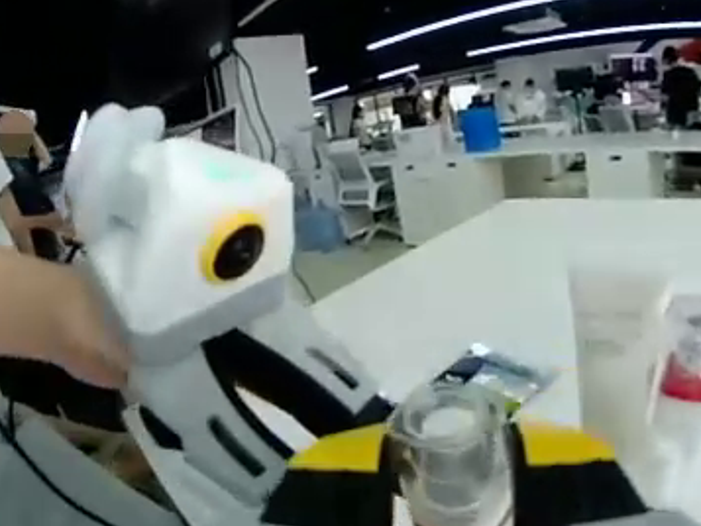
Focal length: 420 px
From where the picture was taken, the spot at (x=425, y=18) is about 174 in away.
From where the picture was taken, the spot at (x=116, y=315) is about 5 in away.
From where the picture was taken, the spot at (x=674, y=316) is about 6 in away.
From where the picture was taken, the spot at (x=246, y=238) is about 5 in away.
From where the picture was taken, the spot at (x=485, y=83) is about 189 in away.
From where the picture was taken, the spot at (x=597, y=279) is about 8 in away.
